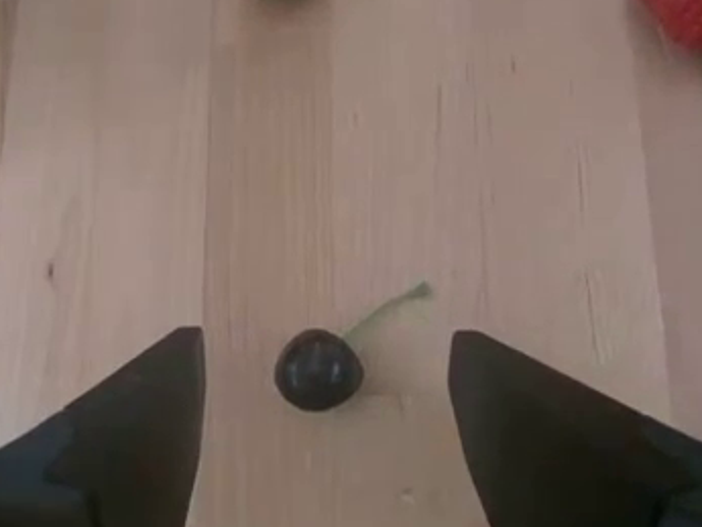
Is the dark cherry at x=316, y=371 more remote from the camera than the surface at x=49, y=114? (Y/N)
N
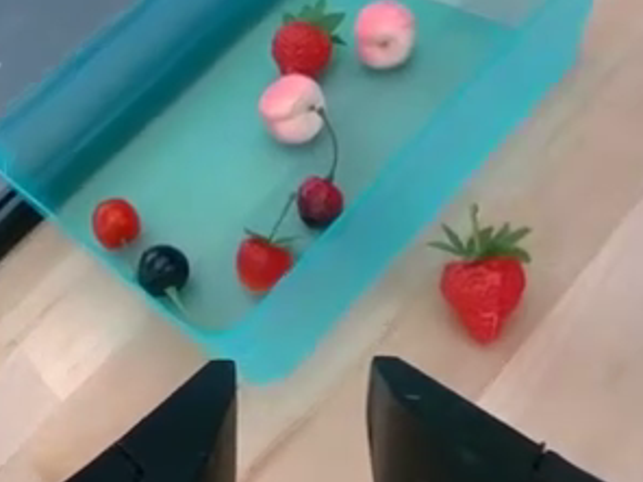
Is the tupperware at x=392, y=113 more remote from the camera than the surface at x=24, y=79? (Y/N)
N
